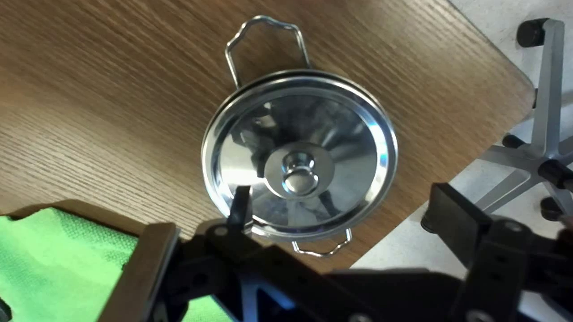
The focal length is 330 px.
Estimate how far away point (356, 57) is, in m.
0.17
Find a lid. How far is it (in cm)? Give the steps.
Position in the image: (299, 142)
Edges: (203, 170), (395, 140)
Size in pixels = √((395 − 203)² + (170 − 140)²) = 194 px
Real size ≈ 10.1 cm
Distance from the camera = focal length × real size ÷ size in pixels = 330 × 10.1 ÷ 194 = 17.2 cm
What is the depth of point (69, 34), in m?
0.17
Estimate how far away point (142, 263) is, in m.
0.10
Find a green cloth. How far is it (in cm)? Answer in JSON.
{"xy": [64, 254], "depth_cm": 23.0}
